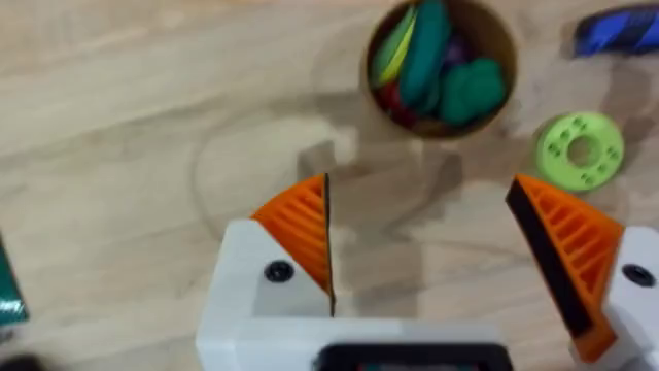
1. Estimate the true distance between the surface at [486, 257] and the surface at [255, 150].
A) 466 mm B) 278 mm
B)
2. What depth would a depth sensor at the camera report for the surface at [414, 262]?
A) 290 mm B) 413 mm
B)
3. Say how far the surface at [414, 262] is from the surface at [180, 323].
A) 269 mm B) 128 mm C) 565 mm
A)
